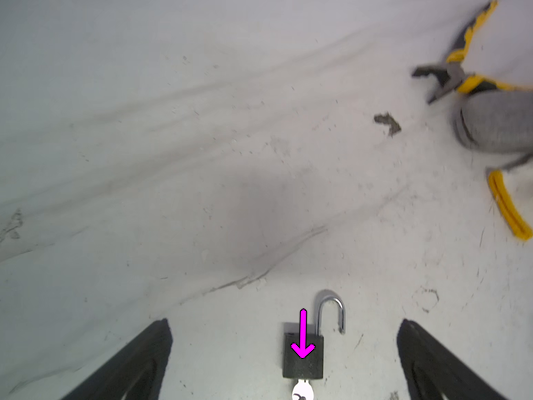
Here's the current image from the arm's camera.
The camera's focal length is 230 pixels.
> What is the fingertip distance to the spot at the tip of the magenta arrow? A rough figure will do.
Roughly 106 mm.
